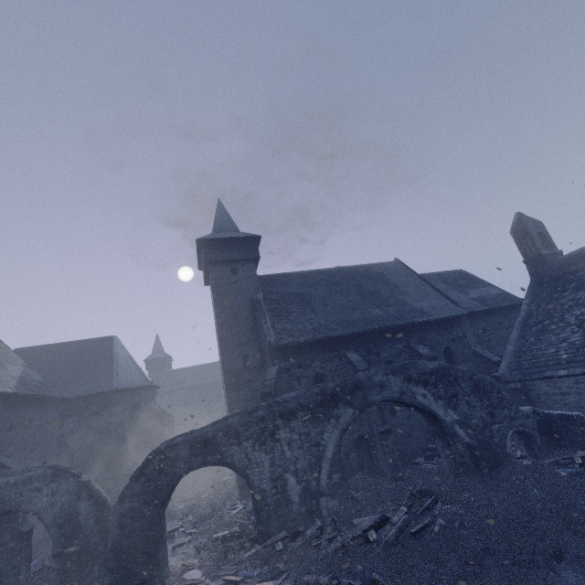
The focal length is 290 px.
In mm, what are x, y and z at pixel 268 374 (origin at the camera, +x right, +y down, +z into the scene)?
(-1235, 4171, 14914)

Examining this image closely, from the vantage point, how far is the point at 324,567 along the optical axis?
7492 mm

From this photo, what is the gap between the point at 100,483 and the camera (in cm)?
1800

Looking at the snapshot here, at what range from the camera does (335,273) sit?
22703mm

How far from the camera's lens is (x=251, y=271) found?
1986cm

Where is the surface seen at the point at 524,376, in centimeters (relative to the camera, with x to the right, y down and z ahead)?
(1212, 438, 1530)

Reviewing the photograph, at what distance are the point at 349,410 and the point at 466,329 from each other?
12.3 meters

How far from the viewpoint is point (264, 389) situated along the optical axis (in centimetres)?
1405

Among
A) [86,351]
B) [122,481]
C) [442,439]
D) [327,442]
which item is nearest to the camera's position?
[327,442]

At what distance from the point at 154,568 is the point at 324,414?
6841 mm

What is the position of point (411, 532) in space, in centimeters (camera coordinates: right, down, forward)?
(330, 665, 810)

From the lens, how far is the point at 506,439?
38.5 ft

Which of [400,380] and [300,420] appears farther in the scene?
[400,380]

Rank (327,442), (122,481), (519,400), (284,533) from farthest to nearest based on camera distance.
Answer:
(122,481), (519,400), (327,442), (284,533)

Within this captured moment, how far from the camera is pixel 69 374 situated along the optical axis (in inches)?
825

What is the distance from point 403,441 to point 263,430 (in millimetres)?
8923

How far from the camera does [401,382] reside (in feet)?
39.0

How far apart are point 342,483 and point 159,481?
6151 mm

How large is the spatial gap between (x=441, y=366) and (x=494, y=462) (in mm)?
3914

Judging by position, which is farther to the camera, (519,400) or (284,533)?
(519,400)

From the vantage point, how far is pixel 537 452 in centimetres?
1191

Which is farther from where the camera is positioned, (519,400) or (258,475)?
(519,400)

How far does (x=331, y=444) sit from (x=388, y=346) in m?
8.21
